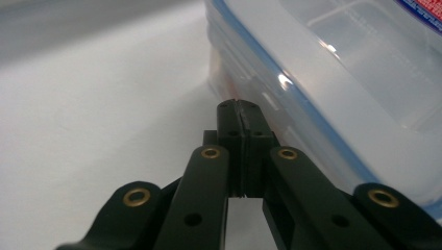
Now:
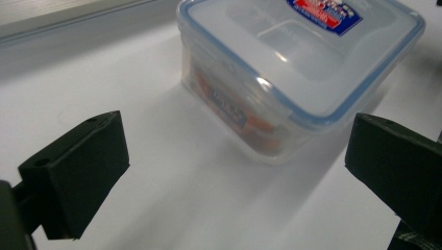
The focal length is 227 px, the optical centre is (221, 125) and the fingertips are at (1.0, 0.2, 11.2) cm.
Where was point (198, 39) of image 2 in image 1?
[232, 41]
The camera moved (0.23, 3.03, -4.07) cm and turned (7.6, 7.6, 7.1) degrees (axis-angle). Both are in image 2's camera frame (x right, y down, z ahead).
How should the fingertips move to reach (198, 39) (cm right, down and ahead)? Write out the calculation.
In image 1: (232, 41)
Lens distortion: small
With the camera's turn undone = (232, 41) rotated by (-7.6, -7.6, -7.1) degrees = (194, 75)
Shift in y = 75 - 39 = 36 px
Pixels from centre = 75 - 125 = -50 px
Depth = (focal length * move down - pixels from centre * move ahead) / shift = (227 * 3.03 - (-50) * (-4.07)) / 36 = (687.81 - 203.5) / 36 = 484.31 / 36 = 13.5 cm
Right of the camera = (x - centre x) * depth / focal length = (198 - 221) * 13.5 / 227 = -1.4 cm
Down from the camera = (y - centre y) * depth / focal length = (39 - 125) * 13.5 / 227 = -5.1 cm
Offset = (right, down, depth) - fingertips = (-1.4, -5.1, 13.5) - (1.0, 0.2, 11.2) = (-2.4, -5.3, 2.3) cm
Between the fingers? no
